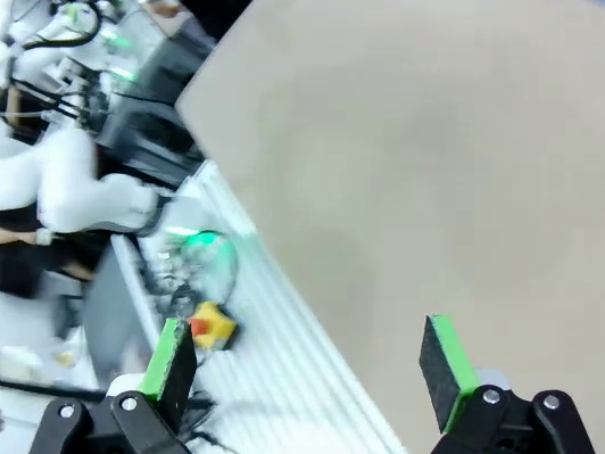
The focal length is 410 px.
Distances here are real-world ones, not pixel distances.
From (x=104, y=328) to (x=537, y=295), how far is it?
115.6 cm

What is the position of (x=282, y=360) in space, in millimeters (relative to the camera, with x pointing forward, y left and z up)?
(751, 37, -252)

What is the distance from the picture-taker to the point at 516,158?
435mm

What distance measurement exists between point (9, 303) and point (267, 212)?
2736 mm

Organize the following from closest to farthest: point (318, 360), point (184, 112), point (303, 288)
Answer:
1. point (303, 288)
2. point (318, 360)
3. point (184, 112)

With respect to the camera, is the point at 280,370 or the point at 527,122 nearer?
the point at 527,122

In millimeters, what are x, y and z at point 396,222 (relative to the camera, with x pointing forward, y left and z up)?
(517, -120, 6)

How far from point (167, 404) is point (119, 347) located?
3.502 ft

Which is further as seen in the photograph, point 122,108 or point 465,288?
point 122,108

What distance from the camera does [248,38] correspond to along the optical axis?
881 mm

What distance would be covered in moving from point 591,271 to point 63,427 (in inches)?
17.55

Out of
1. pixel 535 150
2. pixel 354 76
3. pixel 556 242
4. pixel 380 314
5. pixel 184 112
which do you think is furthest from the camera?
pixel 184 112

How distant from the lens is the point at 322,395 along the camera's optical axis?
2.211 feet

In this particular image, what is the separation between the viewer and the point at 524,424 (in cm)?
9.5

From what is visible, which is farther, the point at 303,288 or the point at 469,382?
the point at 303,288

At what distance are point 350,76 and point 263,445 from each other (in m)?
0.689

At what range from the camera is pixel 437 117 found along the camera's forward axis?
0.519m

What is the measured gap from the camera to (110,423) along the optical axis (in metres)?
0.099

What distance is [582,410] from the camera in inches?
12.26

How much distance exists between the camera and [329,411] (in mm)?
656

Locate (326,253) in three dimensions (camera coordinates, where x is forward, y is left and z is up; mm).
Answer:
(574, -34, -37)

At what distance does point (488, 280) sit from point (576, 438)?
367 millimetres

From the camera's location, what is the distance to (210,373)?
871mm
